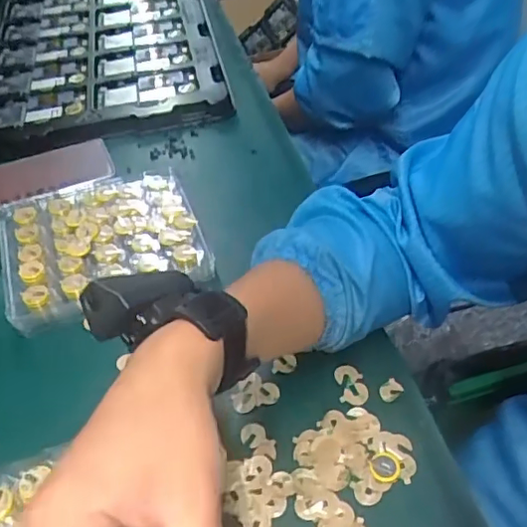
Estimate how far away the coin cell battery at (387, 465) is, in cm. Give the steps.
Endpoints: (385, 450), (385, 483)
Actual size ~ 2.2 cm
Size in pixels = 483 - 450 = 33 px
Focal length ~ 560 px
Depth = focal length * actual size / size in pixels = 560 * 2.2 / 33 = 37.3 cm
